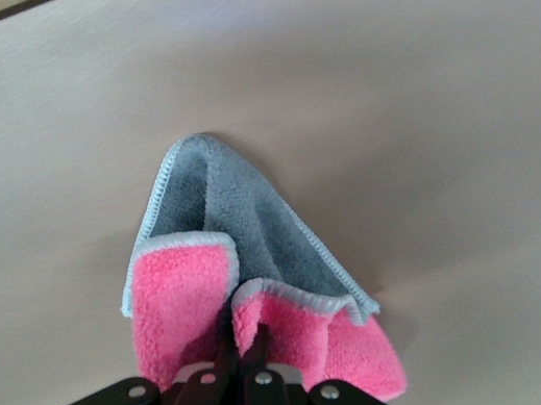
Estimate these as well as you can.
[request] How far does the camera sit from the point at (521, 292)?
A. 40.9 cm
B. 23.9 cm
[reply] B. 23.9 cm
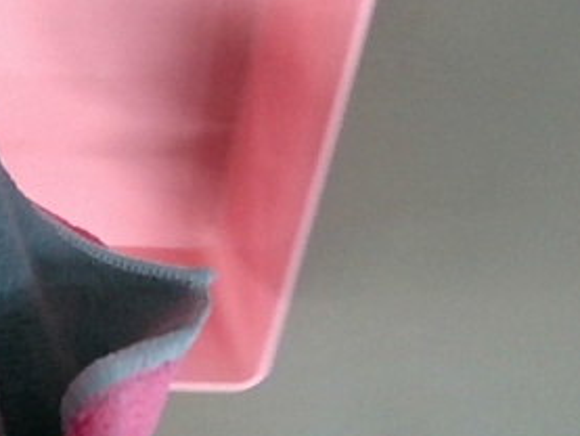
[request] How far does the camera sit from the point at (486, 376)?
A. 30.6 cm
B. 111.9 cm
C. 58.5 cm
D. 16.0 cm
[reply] C. 58.5 cm
